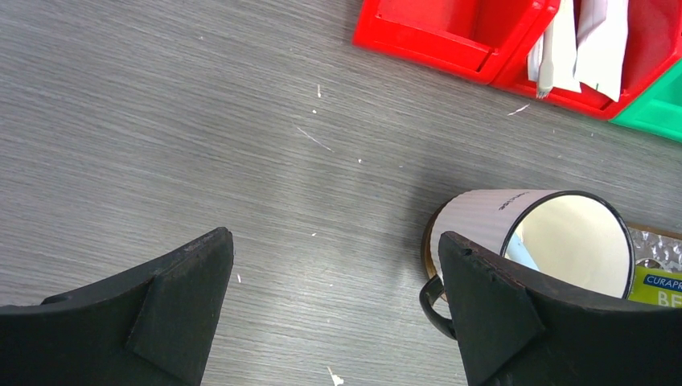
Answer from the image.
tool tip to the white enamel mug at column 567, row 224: 168 mm
